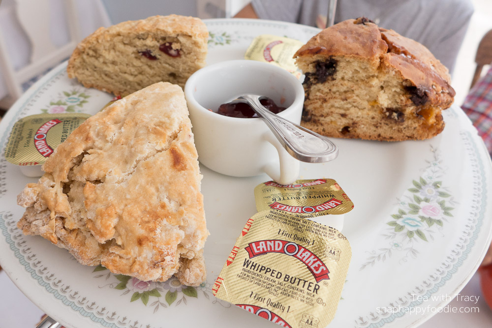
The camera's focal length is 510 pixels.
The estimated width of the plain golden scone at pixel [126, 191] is 0.080 m.
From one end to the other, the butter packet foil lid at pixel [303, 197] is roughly 0.048 m.
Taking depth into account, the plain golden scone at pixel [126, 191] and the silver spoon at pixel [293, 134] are 0.081 m apart.
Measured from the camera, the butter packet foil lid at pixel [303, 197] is 0.248 m away.
